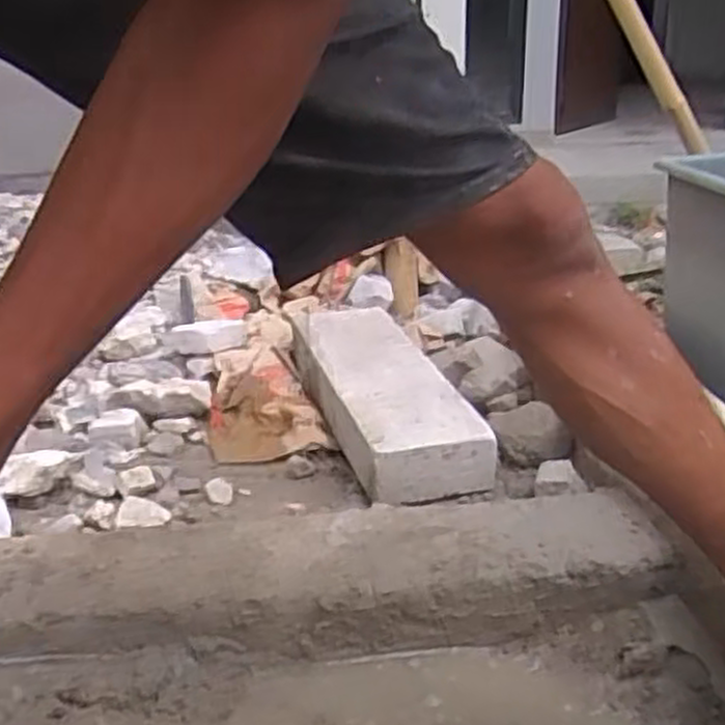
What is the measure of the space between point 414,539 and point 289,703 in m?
0.274

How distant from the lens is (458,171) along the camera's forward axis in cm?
53.1

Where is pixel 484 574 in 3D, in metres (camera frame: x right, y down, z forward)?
(0.151, 0.261, 1.003)

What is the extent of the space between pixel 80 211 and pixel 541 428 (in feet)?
3.689

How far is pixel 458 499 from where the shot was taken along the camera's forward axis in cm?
125.0

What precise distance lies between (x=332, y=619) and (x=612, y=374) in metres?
0.534

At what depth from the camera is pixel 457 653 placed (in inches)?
39.73

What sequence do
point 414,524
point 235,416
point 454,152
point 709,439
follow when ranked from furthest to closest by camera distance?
1. point 235,416
2. point 414,524
3. point 709,439
4. point 454,152

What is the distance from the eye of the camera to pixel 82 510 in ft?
4.243

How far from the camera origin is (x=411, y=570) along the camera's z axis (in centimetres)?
100.2

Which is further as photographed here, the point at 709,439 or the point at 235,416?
the point at 235,416

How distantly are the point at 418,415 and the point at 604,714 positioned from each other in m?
0.531

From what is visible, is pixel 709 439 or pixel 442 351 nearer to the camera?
pixel 709 439

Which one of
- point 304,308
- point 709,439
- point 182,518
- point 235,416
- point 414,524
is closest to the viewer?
point 709,439

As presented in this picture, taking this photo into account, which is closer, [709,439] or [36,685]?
[709,439]

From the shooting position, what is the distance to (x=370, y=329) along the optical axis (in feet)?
5.158

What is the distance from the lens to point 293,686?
0.962 metres

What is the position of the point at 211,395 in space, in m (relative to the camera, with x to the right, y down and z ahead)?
(-0.293, 0.065, 1.613)

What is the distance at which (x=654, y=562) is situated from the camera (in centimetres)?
99.8

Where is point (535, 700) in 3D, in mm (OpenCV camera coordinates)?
(202, 395, 942)

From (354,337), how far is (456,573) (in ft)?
2.072

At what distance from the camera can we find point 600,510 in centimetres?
111.7

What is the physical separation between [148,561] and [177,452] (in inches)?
16.45
